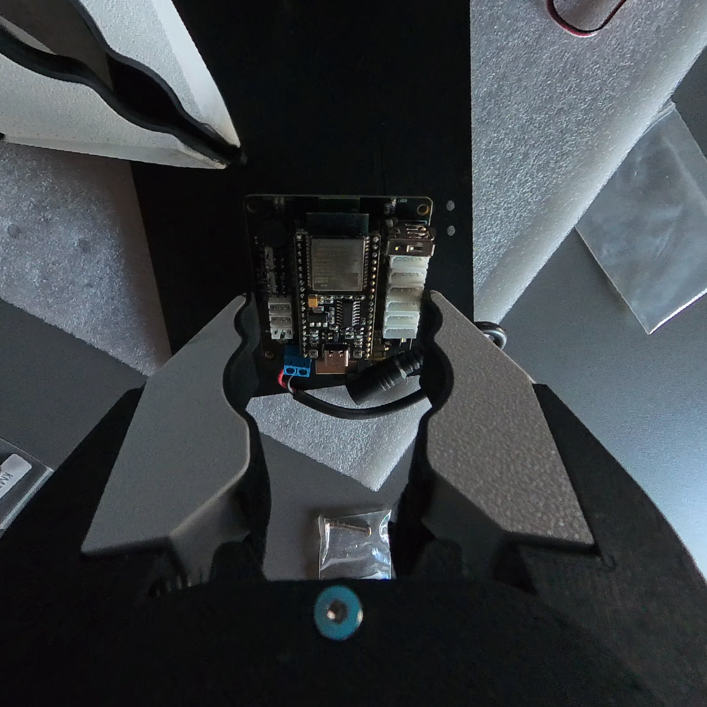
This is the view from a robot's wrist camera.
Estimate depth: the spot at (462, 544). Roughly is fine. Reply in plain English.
The estimated depth of the spot at (462, 544) from the camera is 7 centimeters.

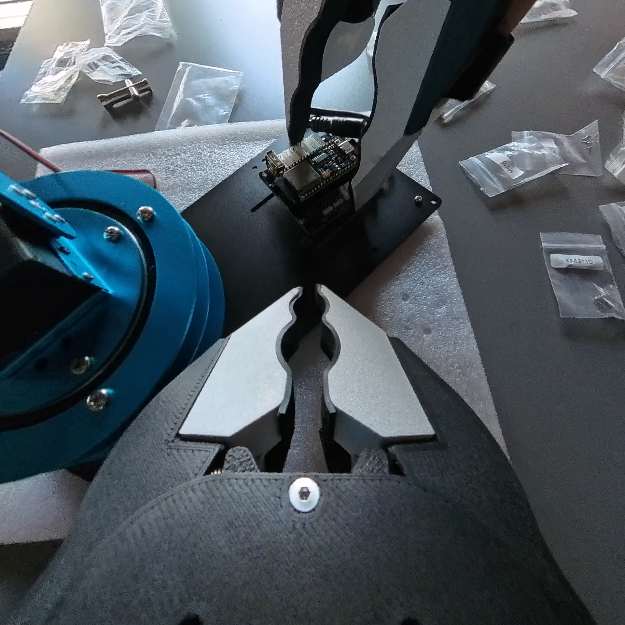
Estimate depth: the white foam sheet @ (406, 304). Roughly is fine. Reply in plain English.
The estimated depth of the white foam sheet @ (406, 304) from the camera is 17 centimeters.

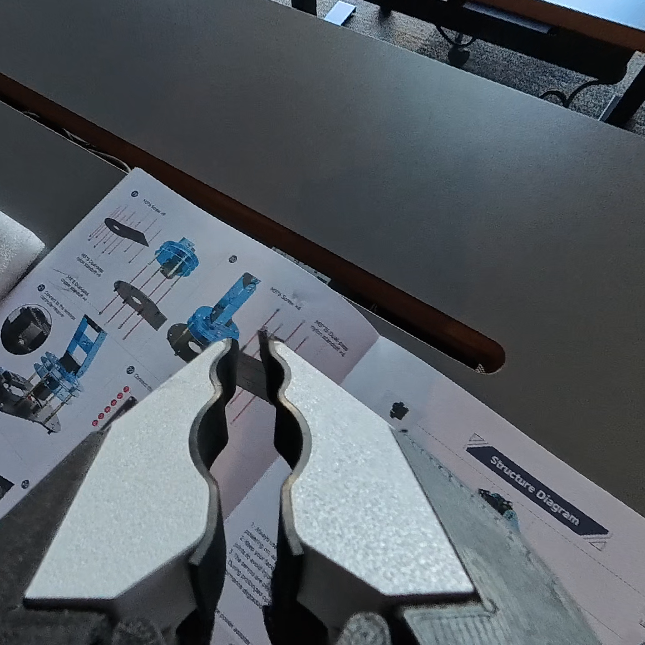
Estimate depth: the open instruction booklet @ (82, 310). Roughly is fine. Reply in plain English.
The estimated depth of the open instruction booklet @ (82, 310) from the camera is 27 centimeters.

